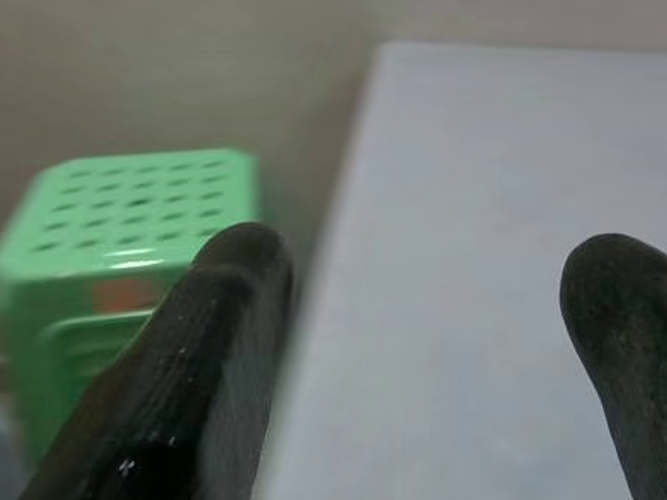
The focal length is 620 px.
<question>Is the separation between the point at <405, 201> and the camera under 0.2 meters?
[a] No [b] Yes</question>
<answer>a</answer>
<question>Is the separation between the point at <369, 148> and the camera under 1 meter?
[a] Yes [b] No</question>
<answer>a</answer>
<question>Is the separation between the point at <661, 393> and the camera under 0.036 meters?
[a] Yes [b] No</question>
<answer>b</answer>
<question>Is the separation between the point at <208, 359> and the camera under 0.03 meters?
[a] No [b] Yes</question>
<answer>a</answer>
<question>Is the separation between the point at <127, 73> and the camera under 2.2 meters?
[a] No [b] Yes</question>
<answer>b</answer>
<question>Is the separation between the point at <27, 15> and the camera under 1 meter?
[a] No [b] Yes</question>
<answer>b</answer>
